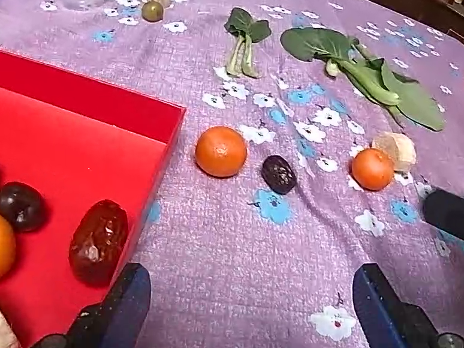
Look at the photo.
### Tell me how wide the tangerine at pixel (371, 169) is.
~3.4 centimeters

### Which is nearest the camera out of the red tray and the tangerine at pixel (371, 169)?
the red tray

